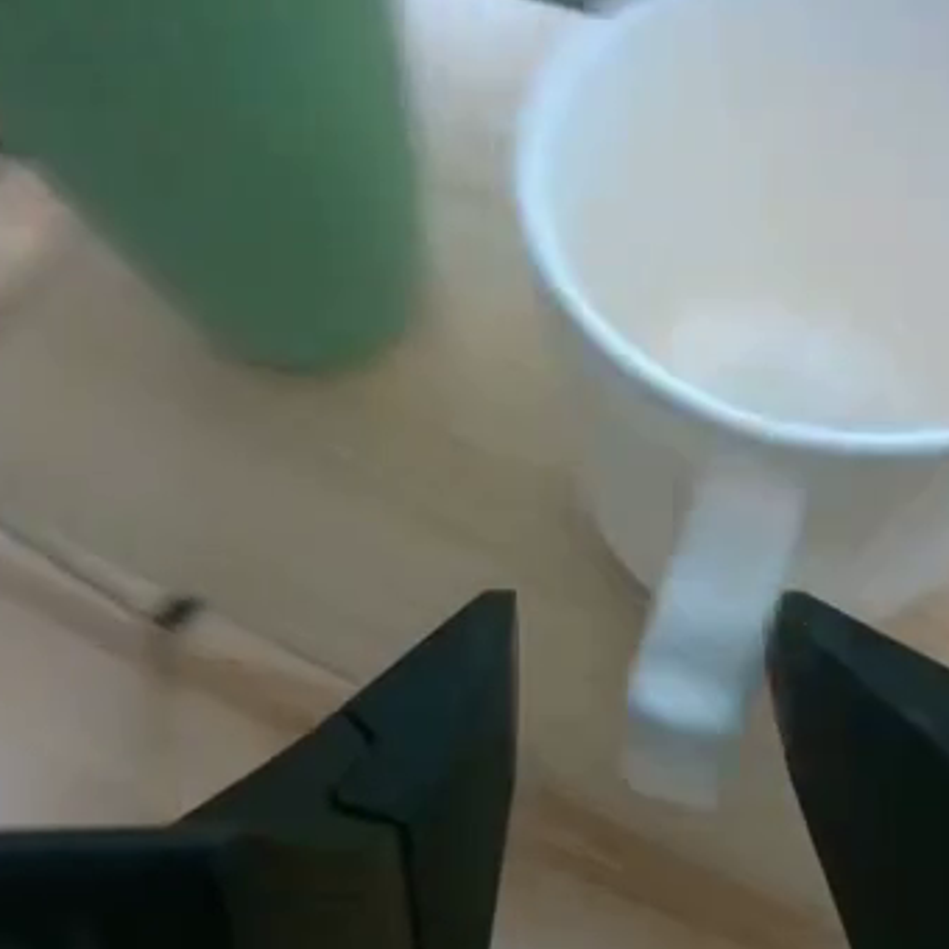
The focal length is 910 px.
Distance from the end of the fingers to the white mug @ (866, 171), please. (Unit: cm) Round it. 9 cm.
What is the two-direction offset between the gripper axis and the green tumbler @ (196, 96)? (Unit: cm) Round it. Left: 7 cm, then up: 6 cm.
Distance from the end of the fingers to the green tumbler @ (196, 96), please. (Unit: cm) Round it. 11 cm.
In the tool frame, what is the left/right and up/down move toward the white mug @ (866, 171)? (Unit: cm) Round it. Right: 4 cm, then up: 5 cm.
